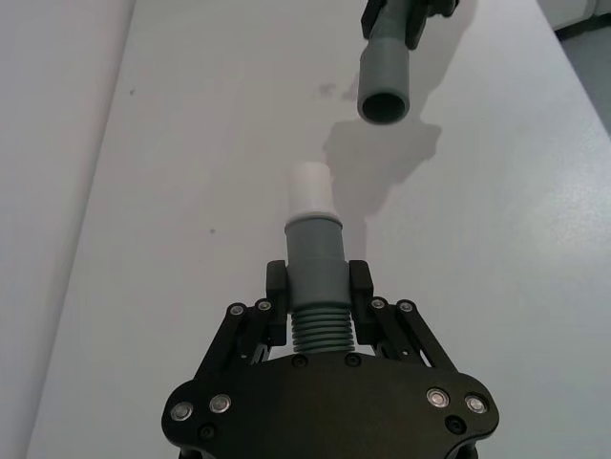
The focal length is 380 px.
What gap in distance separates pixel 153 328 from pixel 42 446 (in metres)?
0.102

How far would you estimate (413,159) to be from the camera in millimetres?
304

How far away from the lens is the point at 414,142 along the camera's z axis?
31.2 centimetres

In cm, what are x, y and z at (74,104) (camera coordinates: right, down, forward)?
(-25.9, -14.1, 41.9)

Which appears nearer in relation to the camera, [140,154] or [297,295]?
[297,295]

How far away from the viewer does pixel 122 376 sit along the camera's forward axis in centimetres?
26.7

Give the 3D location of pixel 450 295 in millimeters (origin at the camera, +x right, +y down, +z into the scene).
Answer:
(95, 43, 244)

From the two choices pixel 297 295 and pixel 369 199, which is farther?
pixel 369 199

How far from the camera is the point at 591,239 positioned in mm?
242

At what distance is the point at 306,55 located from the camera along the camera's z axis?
1.332 feet

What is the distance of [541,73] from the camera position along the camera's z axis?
31.3 centimetres

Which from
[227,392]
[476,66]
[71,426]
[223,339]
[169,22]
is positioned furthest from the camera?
[169,22]

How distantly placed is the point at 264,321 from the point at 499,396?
0.527 ft

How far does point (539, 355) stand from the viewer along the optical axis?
8.59 inches

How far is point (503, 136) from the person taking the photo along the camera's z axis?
294 millimetres

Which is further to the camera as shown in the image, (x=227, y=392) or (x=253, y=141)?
(x=253, y=141)

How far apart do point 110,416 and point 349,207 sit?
0.744ft

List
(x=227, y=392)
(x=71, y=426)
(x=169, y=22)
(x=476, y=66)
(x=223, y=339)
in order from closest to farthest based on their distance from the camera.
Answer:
(x=227, y=392) → (x=223, y=339) → (x=71, y=426) → (x=476, y=66) → (x=169, y=22)

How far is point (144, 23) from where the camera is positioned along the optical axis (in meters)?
0.543

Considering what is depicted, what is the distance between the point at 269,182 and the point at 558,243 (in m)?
0.219

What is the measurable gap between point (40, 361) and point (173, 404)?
28.9cm

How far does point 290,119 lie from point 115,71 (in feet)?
1.014

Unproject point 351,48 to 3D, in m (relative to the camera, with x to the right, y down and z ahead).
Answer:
(0.049, -0.190, 0.390)
